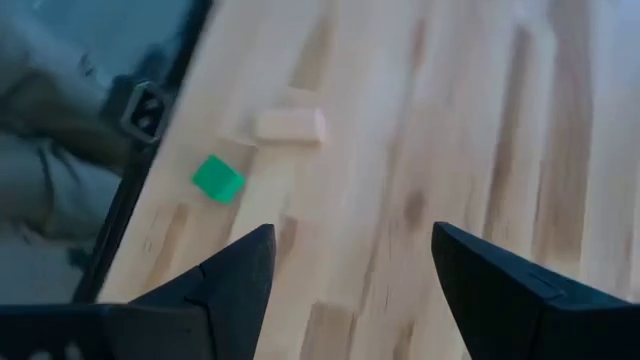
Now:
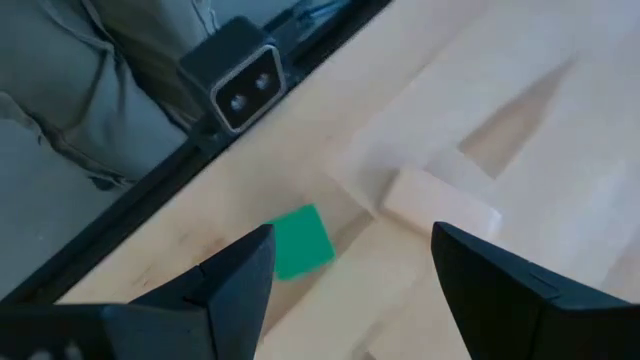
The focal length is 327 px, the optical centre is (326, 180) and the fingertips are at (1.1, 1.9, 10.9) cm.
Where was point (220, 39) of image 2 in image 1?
[117, 85]
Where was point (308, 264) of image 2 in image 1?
[228, 188]
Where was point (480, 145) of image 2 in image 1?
[300, 76]
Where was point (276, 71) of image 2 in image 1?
[156, 96]
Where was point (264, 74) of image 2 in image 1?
[151, 99]
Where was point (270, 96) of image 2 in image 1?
[163, 110]
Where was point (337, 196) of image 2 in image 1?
[230, 145]
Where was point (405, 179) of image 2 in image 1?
[262, 117]
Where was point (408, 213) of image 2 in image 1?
[272, 135]
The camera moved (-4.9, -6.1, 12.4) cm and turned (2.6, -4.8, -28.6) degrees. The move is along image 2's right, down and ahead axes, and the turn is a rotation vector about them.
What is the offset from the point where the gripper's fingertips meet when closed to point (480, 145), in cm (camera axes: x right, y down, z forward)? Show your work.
Match in image 1: (300, 76)
Lens distortion: small
Corrected for the turn = (300, 76) rotated by (-2.6, 4.8, 28.6) degrees = (375, 98)
Disparity in x = 375 - 480 = -105 px
Pixels from centre = 375 - 326 = 49 px
Depth = (focal length * move right - pixels from centre * move ahead) / disparity = (327 * (-4.9) - 49 * 12.4) / (-105) = (-1602.3 - 607.6) / (-105) = -2209.9 / (-105) = 21.0 cm
Right of the camera = (x - centre x) * depth / focal length = (480 - 326) * 21.0 / 327 = 9.9 cm
Down from the camera = (y - centre y) * depth / focal length = (145 - 180) * 21.0 / 327 = -2.2 cm
Offset = (right, down, depth) - fingertips = (9.9, -2.2, 21.0) - (1.1, 1.9, 10.9) = (8.8, -4.1, 10.1) cm
Between the fingers? no
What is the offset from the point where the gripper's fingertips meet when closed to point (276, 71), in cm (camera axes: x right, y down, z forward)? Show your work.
Match in image 1: (156, 96)
Lens distortion: small
Corrected for the turn = (156, 96) rotated by (-2.6, 4.8, 28.6) degrees = (244, 53)
Disparity in x = 244 - 276 = -32 px
Pixels from centre = 244 - 326 = -82 px
Depth = (focal length * move right - pixels from centre * move ahead) / disparity = (327 * (-4.9) - (-82) * 12.4) / (-32) = (-1602.3 - (-1016.8)) / (-32) = -585.5 / (-32) = 18.3 cm
Right of the camera = (x - centre x) * depth / focal length = (276 - 326) * 18.3 / 327 = -2.8 cm
Down from the camera = (y - centre y) * depth / focal length = (71 - 180) * 18.3 / 327 = -6.1 cm
Offset = (right, down, depth) - fingertips = (-2.8, -6.1, 18.3) - (1.1, 1.9, 10.9) = (-3.9, -8.0, 7.4) cm
Between the fingers? no
